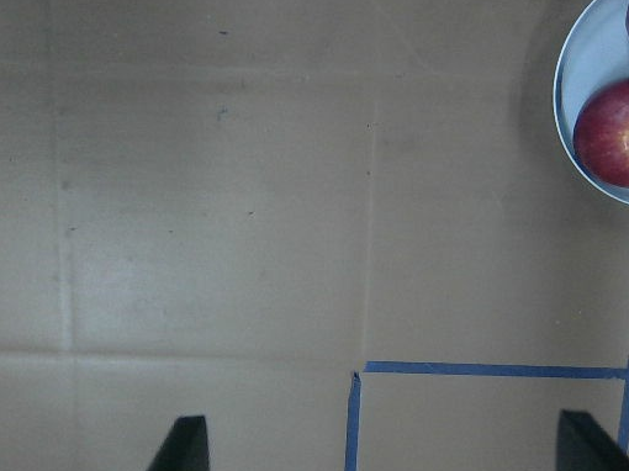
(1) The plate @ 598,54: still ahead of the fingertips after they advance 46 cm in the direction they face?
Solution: Nope.
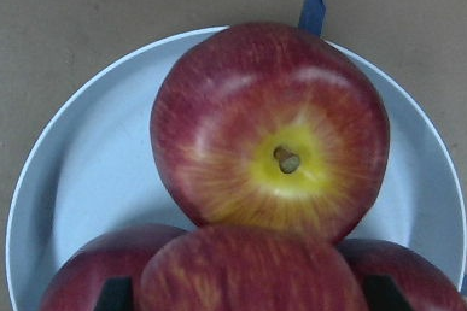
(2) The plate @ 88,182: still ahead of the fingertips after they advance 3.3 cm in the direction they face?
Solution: Yep.
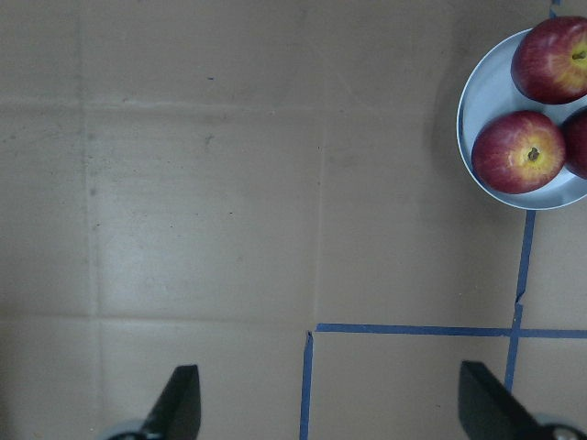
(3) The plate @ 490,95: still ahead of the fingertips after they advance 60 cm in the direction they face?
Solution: Nope.
